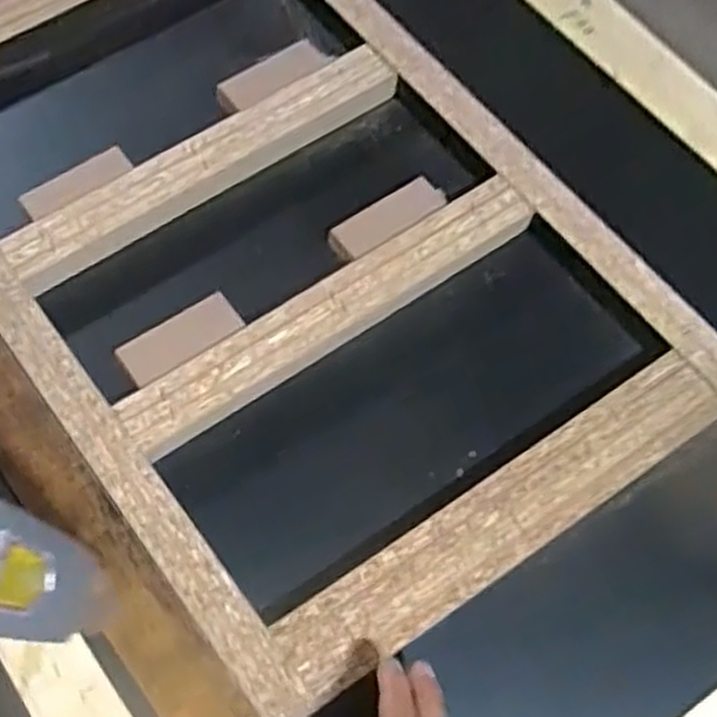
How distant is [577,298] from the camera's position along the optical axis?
59.7 cm

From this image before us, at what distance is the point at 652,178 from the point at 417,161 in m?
0.179

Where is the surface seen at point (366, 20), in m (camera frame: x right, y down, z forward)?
(0.000, -0.250, 0.702)

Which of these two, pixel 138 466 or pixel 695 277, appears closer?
pixel 138 466

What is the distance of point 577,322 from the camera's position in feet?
1.926

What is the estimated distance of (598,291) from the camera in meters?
0.600

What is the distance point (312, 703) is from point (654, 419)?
275 mm

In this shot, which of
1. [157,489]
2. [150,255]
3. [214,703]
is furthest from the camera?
[150,255]

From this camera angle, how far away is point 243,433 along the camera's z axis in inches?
20.99

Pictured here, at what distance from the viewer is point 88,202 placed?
57.4cm

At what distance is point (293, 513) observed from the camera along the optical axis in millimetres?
512

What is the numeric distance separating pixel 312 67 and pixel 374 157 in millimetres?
80

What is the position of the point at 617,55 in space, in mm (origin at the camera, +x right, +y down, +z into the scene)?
(194, -228, 745)

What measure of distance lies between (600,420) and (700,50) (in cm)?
37.4

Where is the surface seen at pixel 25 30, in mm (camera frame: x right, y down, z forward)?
(-253, -243, 655)

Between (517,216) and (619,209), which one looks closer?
(517,216)

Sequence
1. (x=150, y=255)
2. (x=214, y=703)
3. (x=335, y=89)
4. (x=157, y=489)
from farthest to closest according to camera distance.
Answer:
(x=335, y=89), (x=150, y=255), (x=157, y=489), (x=214, y=703)

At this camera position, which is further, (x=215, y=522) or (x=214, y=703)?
(x=215, y=522)

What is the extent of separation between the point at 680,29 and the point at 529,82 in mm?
137

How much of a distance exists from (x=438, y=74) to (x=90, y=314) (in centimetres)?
30.4

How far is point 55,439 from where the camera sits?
1.618 ft

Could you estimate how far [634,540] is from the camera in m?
0.560

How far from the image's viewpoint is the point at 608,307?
59.4cm
